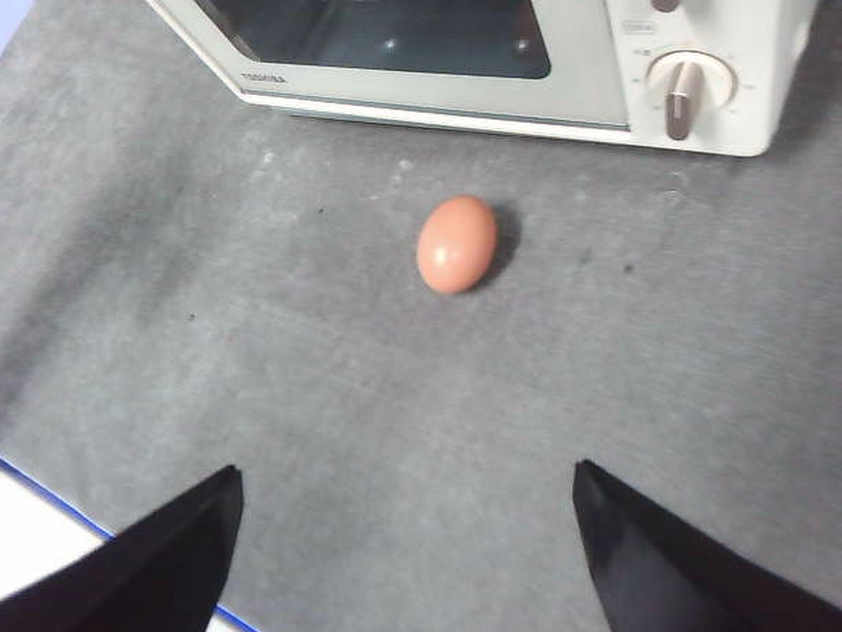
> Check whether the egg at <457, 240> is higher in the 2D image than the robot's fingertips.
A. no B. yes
B
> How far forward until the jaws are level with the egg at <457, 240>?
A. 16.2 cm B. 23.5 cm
B
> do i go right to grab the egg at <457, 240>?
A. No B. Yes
B
